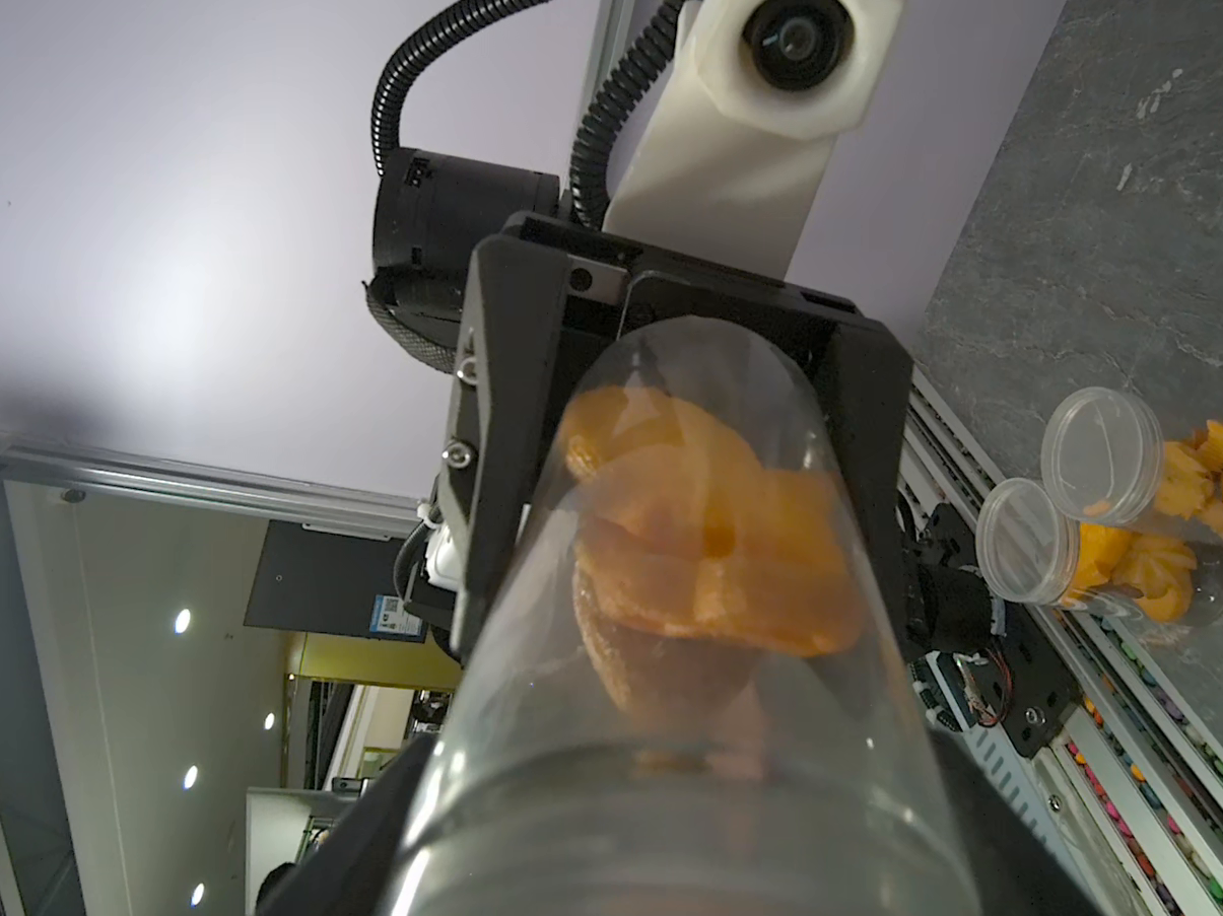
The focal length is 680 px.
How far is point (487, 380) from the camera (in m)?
0.14
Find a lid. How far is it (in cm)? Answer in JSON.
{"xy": [1102, 459], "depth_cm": 33.4}
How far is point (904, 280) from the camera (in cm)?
71.1
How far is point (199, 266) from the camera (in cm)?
65.5
